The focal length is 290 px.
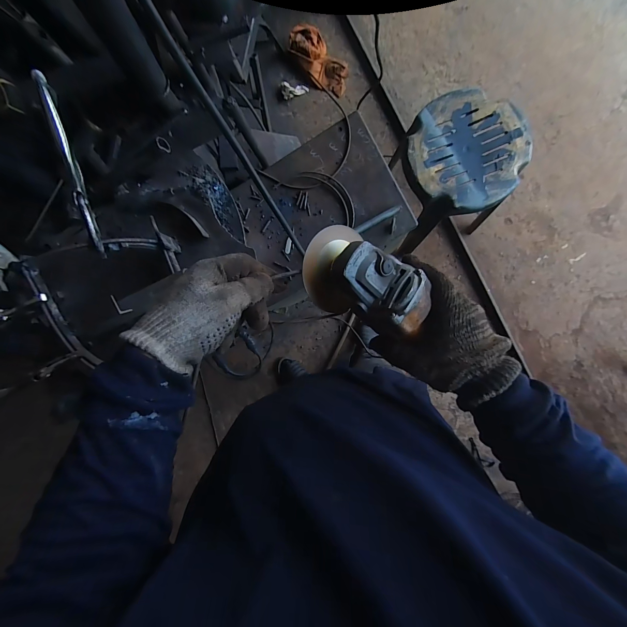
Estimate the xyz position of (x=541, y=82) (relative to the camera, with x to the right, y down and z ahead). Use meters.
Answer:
(0.963, -0.977, 1.228)

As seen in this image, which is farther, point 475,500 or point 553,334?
point 553,334

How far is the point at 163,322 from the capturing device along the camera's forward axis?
0.780ft

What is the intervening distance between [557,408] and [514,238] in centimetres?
113.8

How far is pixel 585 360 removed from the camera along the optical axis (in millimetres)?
1135

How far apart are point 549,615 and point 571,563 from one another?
0.061 m

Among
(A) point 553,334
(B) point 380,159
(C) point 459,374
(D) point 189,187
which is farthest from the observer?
(A) point 553,334

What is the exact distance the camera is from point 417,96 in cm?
120.4

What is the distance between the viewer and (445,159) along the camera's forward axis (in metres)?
0.790

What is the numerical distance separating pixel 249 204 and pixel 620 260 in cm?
145.9

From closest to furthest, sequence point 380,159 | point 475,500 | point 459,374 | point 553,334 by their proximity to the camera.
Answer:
point 475,500 → point 459,374 → point 380,159 → point 553,334

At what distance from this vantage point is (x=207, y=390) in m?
1.303

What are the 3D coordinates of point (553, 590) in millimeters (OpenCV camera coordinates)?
(126, 145, 152)

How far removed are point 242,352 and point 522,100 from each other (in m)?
1.616

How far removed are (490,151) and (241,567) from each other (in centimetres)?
98.7

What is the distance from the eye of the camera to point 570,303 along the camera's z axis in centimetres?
115.9

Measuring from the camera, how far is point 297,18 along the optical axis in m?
1.239

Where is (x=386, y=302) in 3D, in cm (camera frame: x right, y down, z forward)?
(7.1, -1.0, 28.4)

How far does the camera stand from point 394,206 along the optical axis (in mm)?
691

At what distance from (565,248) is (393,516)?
1423 millimetres

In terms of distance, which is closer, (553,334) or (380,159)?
(380,159)

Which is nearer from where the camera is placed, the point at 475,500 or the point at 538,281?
the point at 475,500

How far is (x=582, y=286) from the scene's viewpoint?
1156 mm
